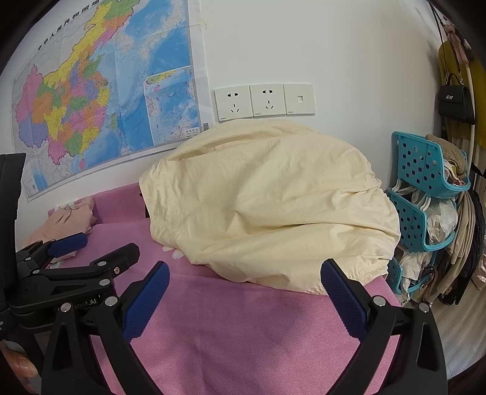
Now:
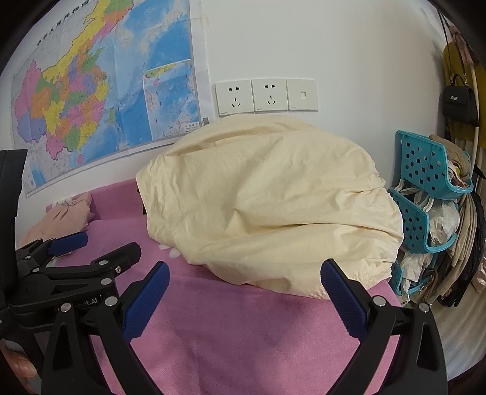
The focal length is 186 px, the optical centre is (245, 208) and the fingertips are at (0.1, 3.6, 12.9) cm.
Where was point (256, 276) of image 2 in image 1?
[256, 274]
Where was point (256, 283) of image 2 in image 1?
[256, 280]
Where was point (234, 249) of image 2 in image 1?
[235, 248]
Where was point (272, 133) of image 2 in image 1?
[270, 137]
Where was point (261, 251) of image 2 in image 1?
[260, 250]
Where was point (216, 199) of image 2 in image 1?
[216, 201]
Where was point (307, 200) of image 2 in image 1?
[304, 201]
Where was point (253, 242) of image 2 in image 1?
[253, 242]
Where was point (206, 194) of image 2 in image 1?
[206, 196]
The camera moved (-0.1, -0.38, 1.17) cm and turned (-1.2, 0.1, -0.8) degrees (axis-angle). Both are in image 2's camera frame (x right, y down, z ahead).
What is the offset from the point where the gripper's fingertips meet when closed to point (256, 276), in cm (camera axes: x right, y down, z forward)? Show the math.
Same point in image 1: (256, 274)
Lens distortion: small
Without the rotation = (256, 274) rotated by (1.2, -0.1, 0.8) degrees = (255, 270)
Shift in y = 270 - 276 = -6 px, too small to triangulate
Estimated depth ~ 20.7 cm
Right of the camera ~ 1.4 cm
Down from the camera ~ 8.0 cm
Offset = (right, down, depth) - fingertips = (1.4, 8.0, 20.7) - (0.1, 3.6, 12.9) = (1.3, 4.4, 7.8) cm
Would the fingertips close on that exact spot? no
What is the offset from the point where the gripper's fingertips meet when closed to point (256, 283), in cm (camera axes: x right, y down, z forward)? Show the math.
Same point in image 1: (256, 280)
Lens distortion: small
Without the rotation = (256, 280) rotated by (1.2, -0.1, 0.8) degrees = (255, 276)
Shift in y = 276 - 283 = -7 px, too small to triangulate
Estimated depth ~ 22.2 cm
Right of the camera ~ 1.5 cm
Down from the camera ~ 9.6 cm
Offset = (right, down, depth) - fingertips = (1.5, 9.6, 22.2) - (0.1, 3.6, 12.9) = (1.4, 6.0, 9.3) cm
Would the fingertips close on that exact spot? no
